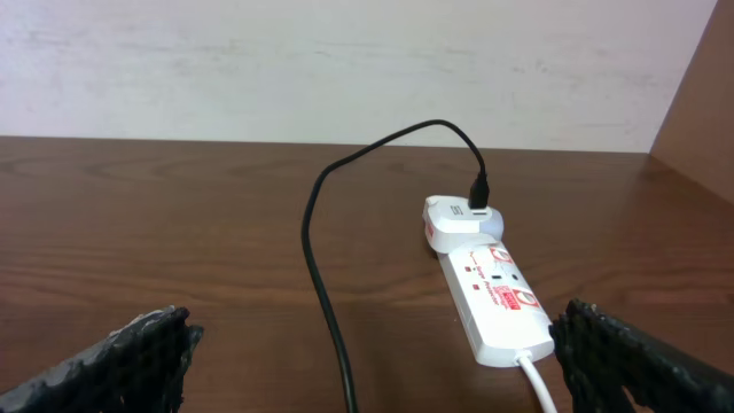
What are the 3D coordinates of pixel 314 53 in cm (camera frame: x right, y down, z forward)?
(-7.1, -22.0, 53.9)

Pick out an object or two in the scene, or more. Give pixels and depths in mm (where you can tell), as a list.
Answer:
- white adapter (458, 218): 361 mm
- cable (320, 289)
- socket strip (493, 291): 301 mm

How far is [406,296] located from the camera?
325 mm

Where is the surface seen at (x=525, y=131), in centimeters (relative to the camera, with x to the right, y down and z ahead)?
(27.1, -12.2, 61.8)

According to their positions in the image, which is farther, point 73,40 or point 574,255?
point 73,40

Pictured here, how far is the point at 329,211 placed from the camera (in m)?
0.44

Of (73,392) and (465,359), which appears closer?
(73,392)

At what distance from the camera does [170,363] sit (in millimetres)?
88

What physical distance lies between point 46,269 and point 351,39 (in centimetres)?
44.8

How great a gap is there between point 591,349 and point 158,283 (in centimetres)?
34.5

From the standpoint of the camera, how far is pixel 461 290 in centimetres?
31.0

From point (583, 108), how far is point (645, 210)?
213 mm

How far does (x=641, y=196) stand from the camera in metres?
0.50

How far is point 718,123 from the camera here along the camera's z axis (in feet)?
1.71

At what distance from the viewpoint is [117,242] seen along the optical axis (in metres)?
0.38

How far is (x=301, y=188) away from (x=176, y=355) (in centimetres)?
39.8

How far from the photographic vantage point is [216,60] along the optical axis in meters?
0.54

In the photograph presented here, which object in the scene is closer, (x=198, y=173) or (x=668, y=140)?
(x=198, y=173)
